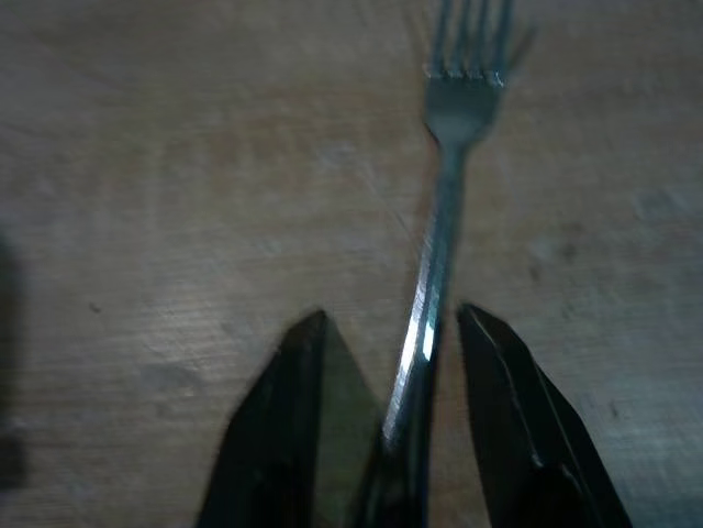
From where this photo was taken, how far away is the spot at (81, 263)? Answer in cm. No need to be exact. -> 12cm
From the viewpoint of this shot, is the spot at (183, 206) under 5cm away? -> no
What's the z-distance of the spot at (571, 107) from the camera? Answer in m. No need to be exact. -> 0.13m
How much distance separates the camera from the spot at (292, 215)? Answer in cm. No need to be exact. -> 12cm
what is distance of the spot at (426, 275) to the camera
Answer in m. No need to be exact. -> 0.11m
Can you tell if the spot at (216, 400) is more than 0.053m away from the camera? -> yes
